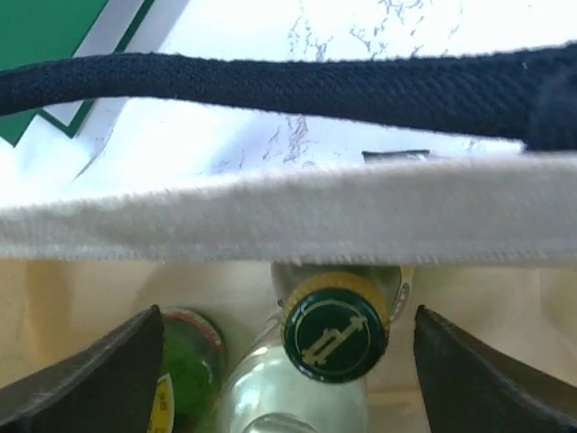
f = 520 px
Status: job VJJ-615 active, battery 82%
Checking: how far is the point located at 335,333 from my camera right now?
about 127 millimeters
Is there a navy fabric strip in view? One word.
Yes
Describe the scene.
Two dark gripper fingers reach in from the bottom, near a clear bottle-like object and a round dark green cap with a gold rim. A green rounded object with a yellow patch is at the lower left. A pale band and a navy fabric strip cross the view, with a white marked surface behind them.
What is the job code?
VJJ-615
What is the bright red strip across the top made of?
The strip across the top is navy blue, not red, and looks like woven fabric.
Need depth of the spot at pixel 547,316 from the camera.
about 277 millimeters
